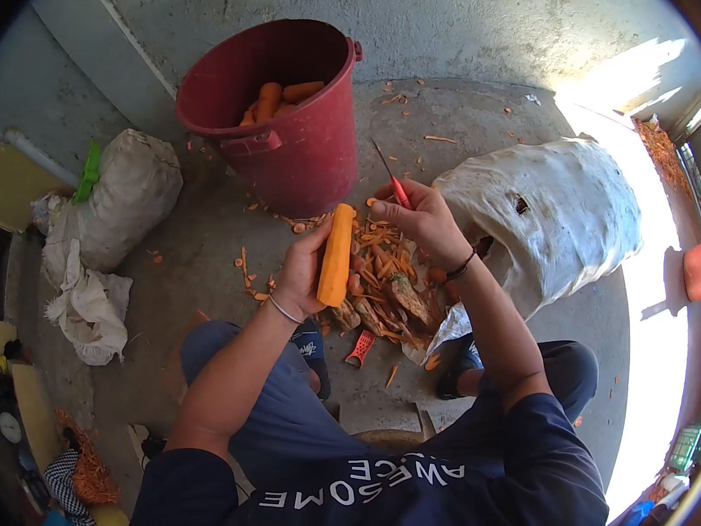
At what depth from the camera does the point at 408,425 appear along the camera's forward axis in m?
0.727

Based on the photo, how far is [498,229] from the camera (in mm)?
571

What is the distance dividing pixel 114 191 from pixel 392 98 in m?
1.138

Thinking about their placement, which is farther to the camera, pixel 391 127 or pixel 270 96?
pixel 391 127

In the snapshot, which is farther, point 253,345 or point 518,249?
point 518,249

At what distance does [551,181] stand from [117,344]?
148.2 cm

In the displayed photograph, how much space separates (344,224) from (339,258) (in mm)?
47

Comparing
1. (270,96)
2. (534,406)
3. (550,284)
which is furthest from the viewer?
(270,96)

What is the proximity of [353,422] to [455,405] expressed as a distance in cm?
33.3

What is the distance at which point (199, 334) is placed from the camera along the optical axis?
0.361 metres

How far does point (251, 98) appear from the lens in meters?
0.744

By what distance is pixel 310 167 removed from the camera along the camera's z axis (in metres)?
0.585

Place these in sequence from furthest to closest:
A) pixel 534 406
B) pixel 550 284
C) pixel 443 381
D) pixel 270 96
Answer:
pixel 443 381 → pixel 270 96 → pixel 550 284 → pixel 534 406

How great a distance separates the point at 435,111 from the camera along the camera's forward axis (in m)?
0.972

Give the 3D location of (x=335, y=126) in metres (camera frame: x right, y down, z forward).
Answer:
(-0.030, -0.288, 0.515)

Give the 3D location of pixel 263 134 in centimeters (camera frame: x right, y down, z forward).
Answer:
(-14.4, -21.5, 39.7)

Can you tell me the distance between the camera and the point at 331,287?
32.2 centimetres

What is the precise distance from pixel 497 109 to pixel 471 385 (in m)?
1.140

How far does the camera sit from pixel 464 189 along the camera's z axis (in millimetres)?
638

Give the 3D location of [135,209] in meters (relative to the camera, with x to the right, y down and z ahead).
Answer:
(-0.735, -0.188, 0.693)

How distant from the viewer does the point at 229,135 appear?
1.266 feet

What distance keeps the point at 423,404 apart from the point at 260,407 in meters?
0.582
